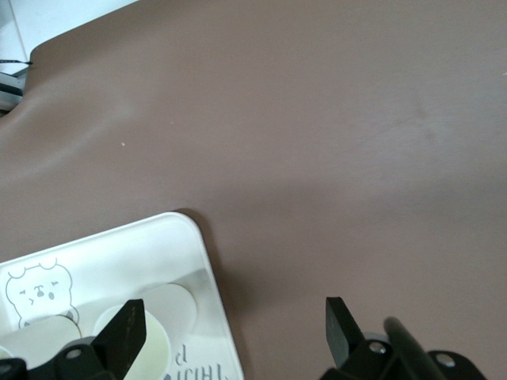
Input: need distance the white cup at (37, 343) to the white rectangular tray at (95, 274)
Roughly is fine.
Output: around 9 centimeters
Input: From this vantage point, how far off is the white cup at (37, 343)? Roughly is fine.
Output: around 34 centimeters
